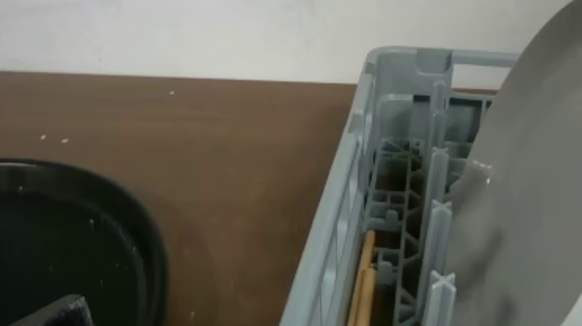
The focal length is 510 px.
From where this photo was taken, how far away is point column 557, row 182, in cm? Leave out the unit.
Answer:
24.9
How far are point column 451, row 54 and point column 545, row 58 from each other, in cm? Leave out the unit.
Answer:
16.3
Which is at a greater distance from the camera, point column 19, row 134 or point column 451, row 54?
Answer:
point column 19, row 134
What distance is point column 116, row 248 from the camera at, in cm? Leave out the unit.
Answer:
37.6
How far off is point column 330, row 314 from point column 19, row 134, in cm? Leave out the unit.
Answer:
43.1
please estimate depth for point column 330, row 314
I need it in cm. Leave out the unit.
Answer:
24.2
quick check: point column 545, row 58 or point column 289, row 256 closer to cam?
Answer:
point column 545, row 58
